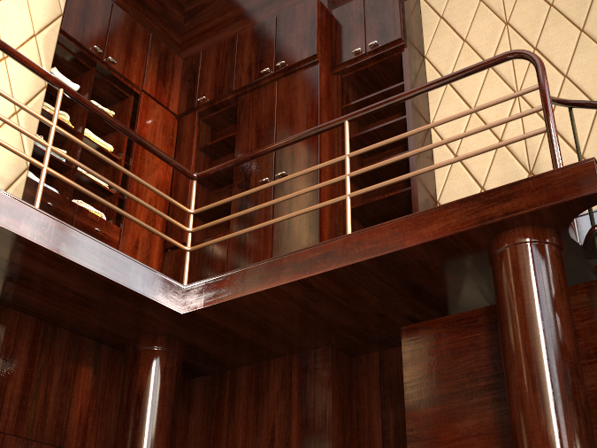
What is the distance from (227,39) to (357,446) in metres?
3.18

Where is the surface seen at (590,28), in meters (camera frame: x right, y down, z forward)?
(1.77, -1.18, 4.65)

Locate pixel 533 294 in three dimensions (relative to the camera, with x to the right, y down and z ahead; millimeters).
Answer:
(955, 286, 3128)

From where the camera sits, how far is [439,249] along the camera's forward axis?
3.46m

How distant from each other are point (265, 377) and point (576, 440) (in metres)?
2.19

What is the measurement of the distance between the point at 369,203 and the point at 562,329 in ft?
6.32

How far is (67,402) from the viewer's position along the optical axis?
165 inches

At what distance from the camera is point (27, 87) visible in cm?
470

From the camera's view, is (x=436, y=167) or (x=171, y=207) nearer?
(x=436, y=167)

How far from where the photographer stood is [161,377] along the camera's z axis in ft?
14.0

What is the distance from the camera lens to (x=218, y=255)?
5.06 meters

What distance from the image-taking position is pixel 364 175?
16.4 ft

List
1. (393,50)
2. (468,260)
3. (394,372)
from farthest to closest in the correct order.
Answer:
(393,50)
(394,372)
(468,260)

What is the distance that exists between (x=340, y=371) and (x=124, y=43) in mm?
2812

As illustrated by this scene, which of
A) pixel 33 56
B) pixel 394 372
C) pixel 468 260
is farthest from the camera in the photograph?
pixel 33 56

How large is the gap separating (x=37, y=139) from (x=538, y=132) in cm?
226

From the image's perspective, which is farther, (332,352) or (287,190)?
(287,190)

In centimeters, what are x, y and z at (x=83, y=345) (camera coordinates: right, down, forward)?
(-117, 66, 438)

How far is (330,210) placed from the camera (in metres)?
4.83

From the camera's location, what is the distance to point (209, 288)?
4.09 m

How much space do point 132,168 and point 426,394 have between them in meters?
2.67

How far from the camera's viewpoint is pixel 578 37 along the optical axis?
4.69 meters

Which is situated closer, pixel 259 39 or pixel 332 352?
pixel 332 352
